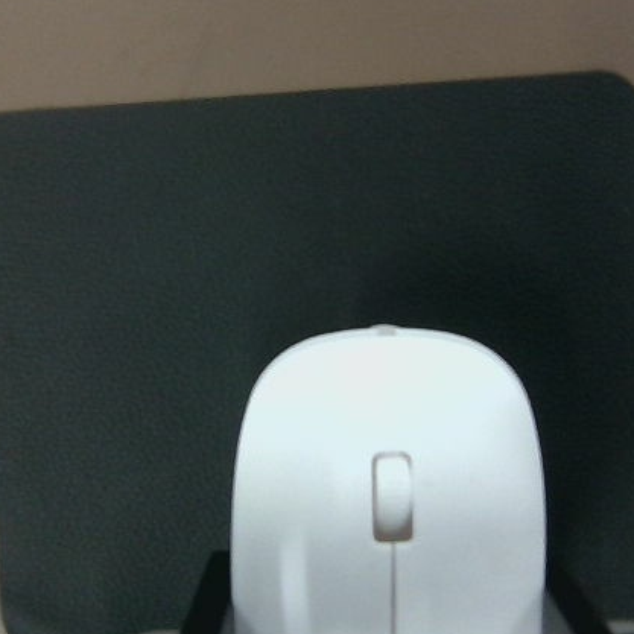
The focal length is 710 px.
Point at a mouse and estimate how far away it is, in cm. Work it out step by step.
Pixel: (389, 532)
Endpoints: (233, 509), (543, 509)
Apparent span = 543 - 233 = 310 px
True span ≈ 6.0 cm
Distance from the camera = focal length × true span / apparent span = 710 × 6.0 / 310 = 13.7 cm
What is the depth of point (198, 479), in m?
0.171
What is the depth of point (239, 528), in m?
0.137
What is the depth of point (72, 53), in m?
0.161
